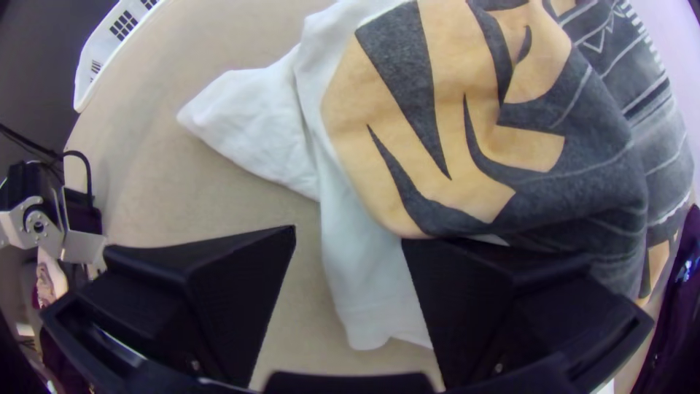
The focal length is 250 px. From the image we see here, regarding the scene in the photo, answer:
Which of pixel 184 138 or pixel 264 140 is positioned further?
pixel 184 138

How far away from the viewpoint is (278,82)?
0.445 ft

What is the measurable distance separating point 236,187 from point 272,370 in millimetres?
137

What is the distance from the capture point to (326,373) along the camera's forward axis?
125 millimetres

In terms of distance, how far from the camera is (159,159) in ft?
0.591

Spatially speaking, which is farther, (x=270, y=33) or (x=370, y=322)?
(x=270, y=33)

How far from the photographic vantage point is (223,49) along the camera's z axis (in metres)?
0.206

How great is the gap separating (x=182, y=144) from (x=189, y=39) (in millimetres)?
144

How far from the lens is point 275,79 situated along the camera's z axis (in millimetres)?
137

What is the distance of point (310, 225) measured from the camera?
153 mm

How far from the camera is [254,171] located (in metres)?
0.153

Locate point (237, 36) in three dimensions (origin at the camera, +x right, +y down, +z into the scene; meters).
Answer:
(-0.114, -0.131, 0.209)

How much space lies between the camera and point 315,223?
15.3 centimetres

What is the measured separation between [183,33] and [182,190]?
8.18 inches

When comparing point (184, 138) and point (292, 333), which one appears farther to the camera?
point (184, 138)

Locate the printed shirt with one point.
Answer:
(467,131)

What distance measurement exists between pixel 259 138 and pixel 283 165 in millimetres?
22

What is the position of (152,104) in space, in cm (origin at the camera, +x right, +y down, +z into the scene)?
(-21.2, -6.7, 20.0)
